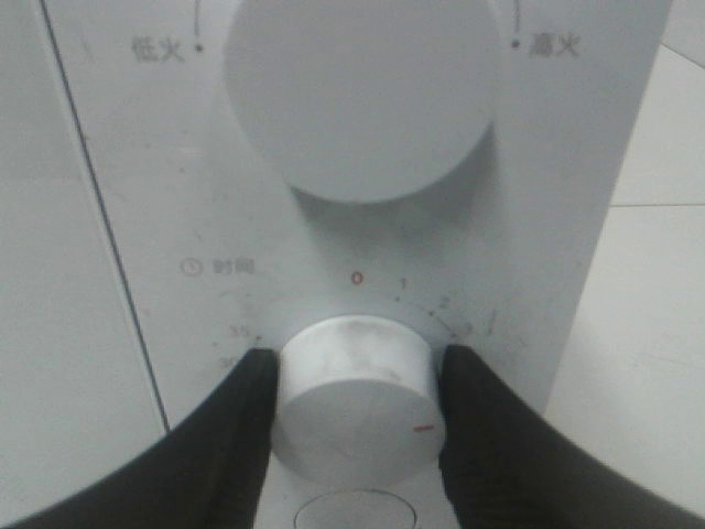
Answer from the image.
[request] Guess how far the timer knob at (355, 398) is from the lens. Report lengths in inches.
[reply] Maybe 4.2 in.
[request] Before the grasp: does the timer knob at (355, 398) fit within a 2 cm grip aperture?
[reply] No
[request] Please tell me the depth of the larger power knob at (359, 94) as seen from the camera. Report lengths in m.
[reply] Estimated at 0.072 m.
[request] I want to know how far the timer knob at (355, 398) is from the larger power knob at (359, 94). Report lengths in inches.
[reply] Roughly 2.4 in.
